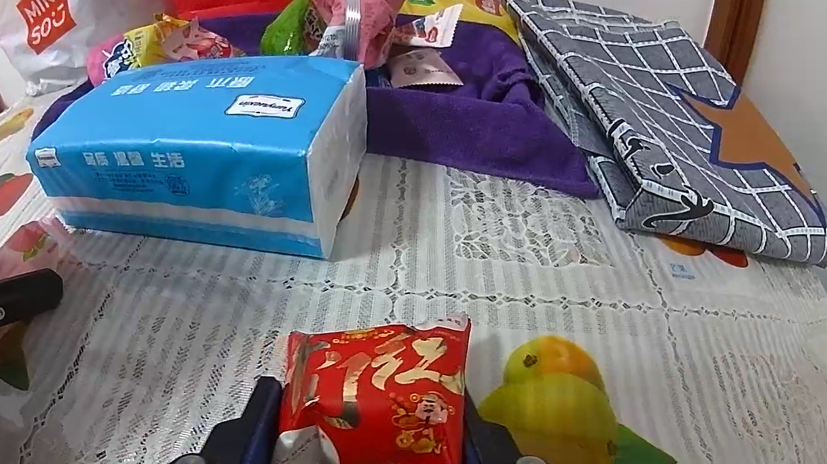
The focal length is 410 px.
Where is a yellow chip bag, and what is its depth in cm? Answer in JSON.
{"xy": [478, 8], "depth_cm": 33.3}
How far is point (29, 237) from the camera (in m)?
0.136
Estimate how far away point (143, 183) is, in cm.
14.4
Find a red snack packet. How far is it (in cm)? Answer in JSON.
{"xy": [372, 403], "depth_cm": 8.8}
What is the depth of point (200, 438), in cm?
11.4
